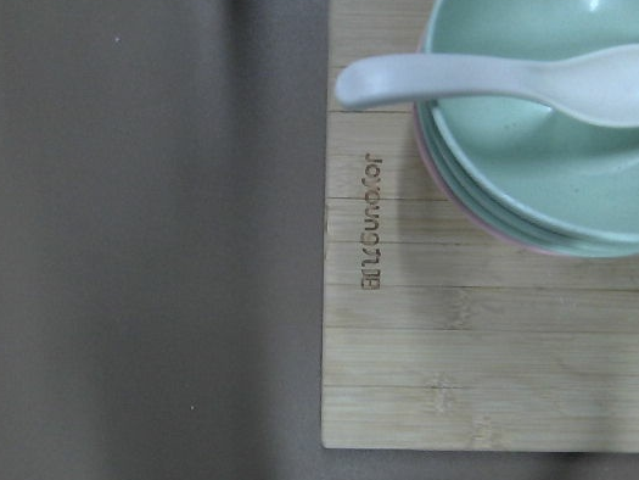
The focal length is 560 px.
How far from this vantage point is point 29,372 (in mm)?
307

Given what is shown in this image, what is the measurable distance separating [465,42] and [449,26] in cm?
1.2

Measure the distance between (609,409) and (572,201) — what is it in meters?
0.14

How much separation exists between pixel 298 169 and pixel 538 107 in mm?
125

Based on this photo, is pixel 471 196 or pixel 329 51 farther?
pixel 329 51

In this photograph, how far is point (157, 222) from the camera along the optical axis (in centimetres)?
30.8

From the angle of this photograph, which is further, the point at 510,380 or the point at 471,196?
the point at 510,380

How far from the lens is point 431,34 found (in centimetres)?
20.4

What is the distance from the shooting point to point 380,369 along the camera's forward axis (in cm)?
29.4

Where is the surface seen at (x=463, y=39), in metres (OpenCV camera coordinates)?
(0.056, -0.077, 0.220)

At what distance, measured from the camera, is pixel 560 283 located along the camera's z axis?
0.29 m

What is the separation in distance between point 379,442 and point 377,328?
0.06m

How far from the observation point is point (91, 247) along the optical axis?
30.8 centimetres

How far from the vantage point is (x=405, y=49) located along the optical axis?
0.29 meters

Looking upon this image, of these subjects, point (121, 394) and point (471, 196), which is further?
point (121, 394)

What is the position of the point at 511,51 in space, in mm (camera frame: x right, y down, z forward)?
(79, -77, 233)

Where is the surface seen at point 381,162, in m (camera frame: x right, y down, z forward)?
(0.032, -0.040, 0.293)

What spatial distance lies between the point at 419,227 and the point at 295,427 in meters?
0.13

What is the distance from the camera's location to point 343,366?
294 mm

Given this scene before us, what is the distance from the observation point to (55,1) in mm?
308

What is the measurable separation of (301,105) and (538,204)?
5.58 inches
